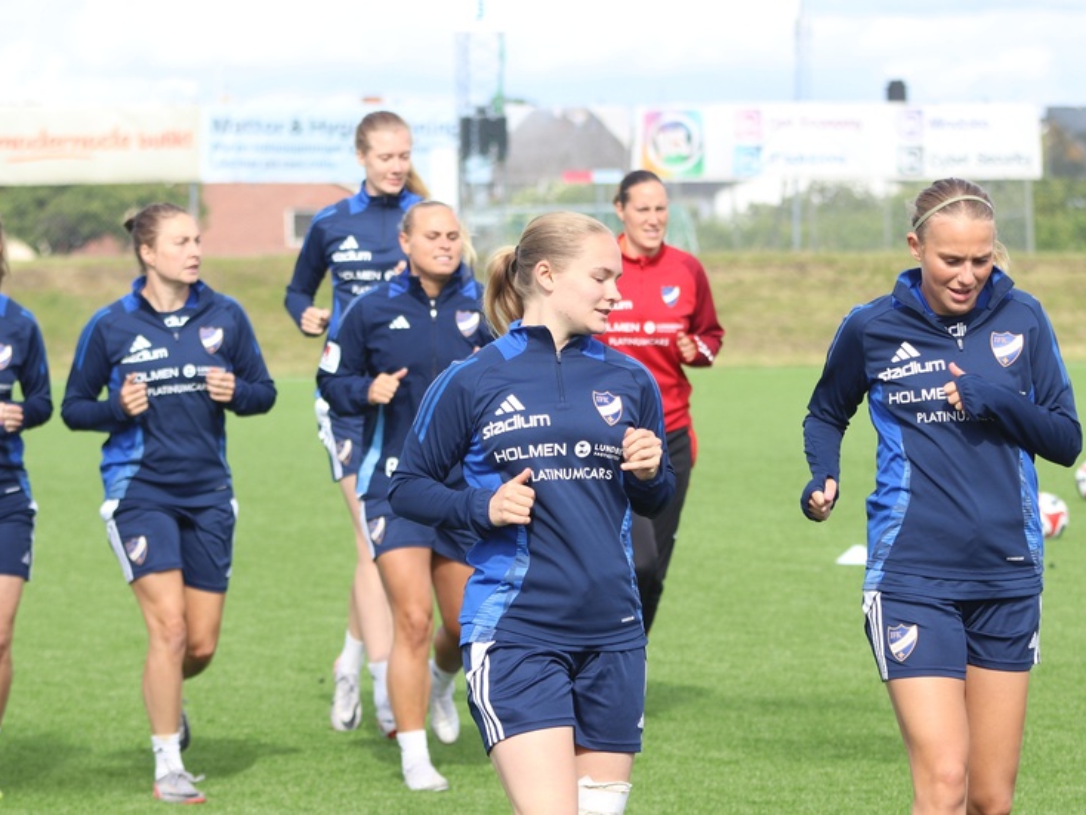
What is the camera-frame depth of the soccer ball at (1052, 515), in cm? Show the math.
Edges: (1048, 492), (1055, 538)
True size parallel to the image plane ≈ 33.2 cm
Apparent size = √((1055 - 1048)² + (538 - 492)²) = 47 px
Focal length ≈ 3650 px
Distance from the camera = focal length × true size / apparent size = 3650 × 33.2 / 47 = 2578.3 cm
